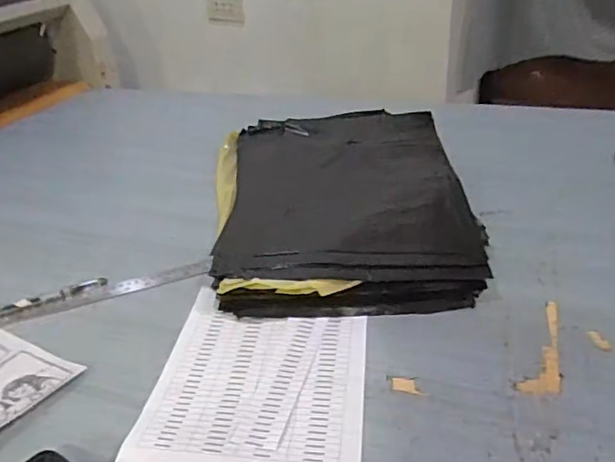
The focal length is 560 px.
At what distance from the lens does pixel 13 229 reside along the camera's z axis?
1137mm

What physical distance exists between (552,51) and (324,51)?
4.219 ft

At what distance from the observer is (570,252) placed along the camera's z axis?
2.438 ft

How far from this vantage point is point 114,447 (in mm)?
505

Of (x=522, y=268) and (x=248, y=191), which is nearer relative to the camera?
(x=522, y=268)

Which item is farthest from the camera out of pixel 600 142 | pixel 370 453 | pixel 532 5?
pixel 532 5

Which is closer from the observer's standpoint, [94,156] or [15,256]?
[15,256]

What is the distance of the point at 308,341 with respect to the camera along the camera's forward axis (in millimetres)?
615

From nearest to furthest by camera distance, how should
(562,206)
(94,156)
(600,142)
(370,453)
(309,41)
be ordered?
(370,453)
(562,206)
(600,142)
(94,156)
(309,41)

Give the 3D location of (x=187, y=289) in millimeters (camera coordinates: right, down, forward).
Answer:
(-152, 75, 713)

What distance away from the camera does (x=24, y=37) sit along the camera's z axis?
4.789 ft

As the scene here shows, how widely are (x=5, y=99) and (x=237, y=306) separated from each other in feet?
4.003

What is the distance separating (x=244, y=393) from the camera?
55.6 centimetres

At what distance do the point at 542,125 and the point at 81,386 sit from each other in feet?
3.306

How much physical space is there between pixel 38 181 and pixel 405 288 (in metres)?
0.947

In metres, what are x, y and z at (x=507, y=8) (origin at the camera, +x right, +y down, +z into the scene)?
(0.838, -0.929, 2.347)

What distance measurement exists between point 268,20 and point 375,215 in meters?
1.085

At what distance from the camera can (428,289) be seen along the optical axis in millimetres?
655

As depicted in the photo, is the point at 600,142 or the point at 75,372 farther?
the point at 600,142

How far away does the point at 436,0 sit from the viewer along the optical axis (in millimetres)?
1471

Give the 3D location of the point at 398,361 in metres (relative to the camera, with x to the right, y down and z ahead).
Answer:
(0.094, 0.135, 0.584)

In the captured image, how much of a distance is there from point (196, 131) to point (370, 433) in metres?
1.143

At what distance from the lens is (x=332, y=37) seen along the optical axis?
5.318 feet
